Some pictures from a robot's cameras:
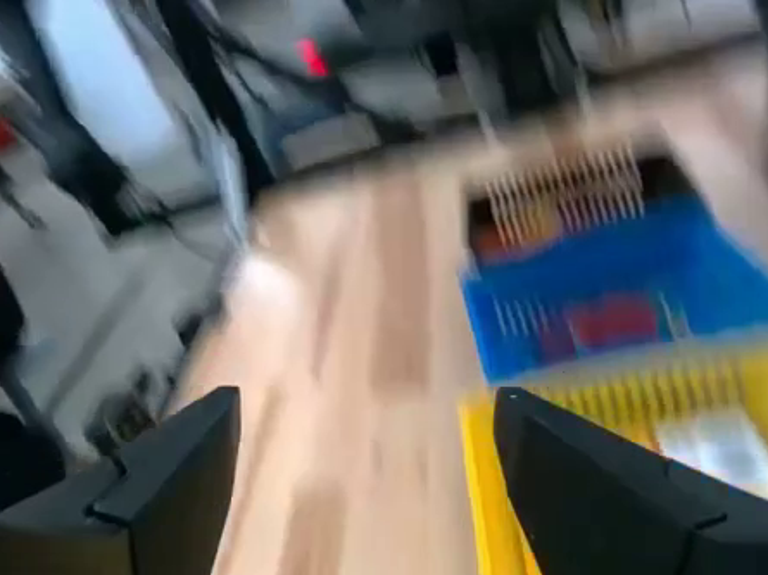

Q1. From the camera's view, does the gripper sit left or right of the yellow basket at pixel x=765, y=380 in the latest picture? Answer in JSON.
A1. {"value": "left"}

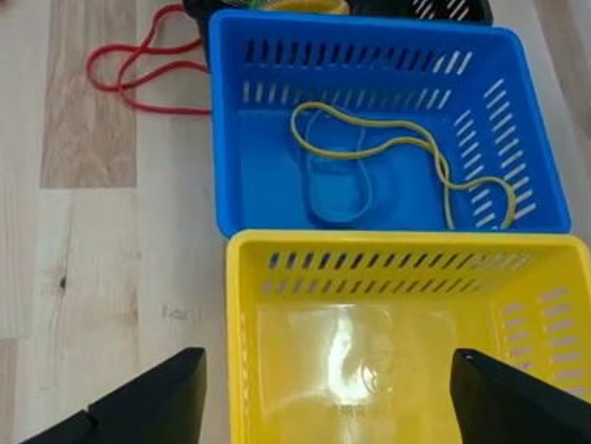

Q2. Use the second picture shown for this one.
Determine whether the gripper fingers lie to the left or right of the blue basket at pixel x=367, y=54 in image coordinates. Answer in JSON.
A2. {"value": "left"}

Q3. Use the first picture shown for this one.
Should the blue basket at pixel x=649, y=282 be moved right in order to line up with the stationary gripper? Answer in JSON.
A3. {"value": false}

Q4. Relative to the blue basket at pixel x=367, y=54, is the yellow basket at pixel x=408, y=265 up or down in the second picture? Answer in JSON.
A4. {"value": "down"}

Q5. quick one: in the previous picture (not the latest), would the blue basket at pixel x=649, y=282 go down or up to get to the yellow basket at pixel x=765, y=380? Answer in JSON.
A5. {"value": "down"}

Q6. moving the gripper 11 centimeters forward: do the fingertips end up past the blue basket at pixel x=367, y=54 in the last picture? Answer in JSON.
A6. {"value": false}

